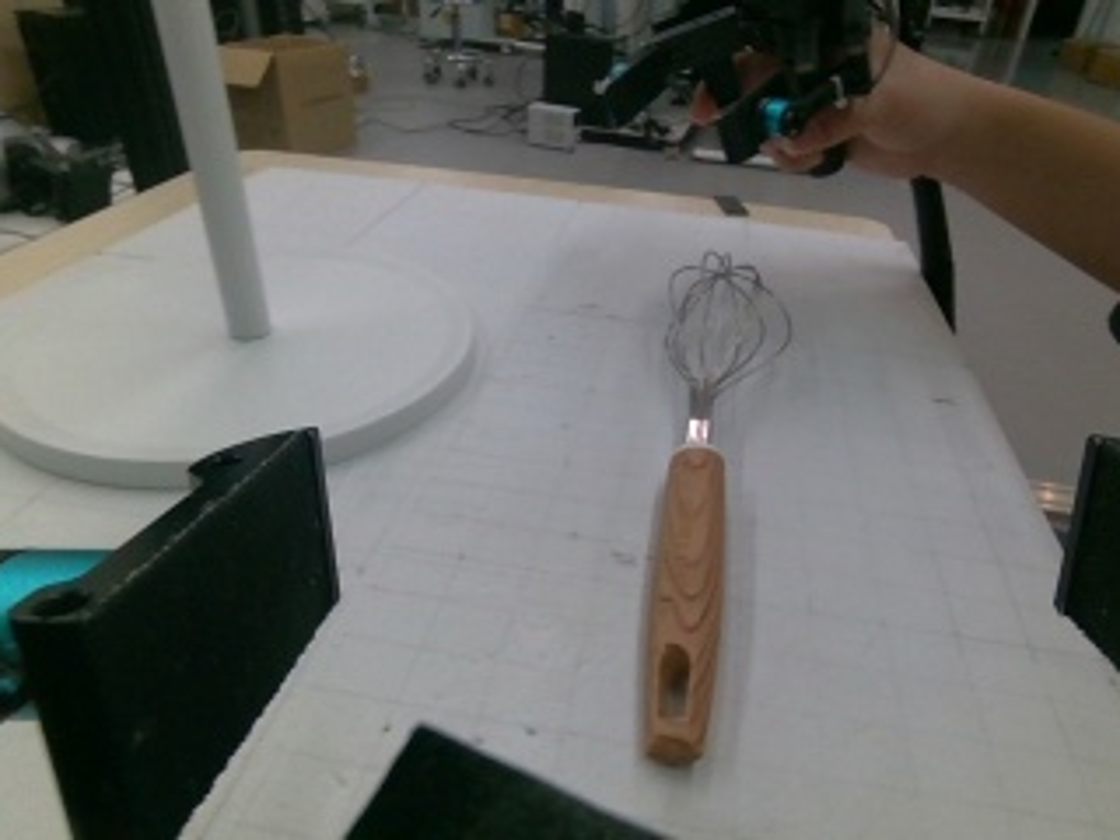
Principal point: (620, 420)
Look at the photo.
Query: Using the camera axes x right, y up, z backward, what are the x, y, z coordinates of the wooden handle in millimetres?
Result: (18, -64, -217)
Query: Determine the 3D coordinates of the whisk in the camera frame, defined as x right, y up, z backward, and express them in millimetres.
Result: (61, 50, -426)
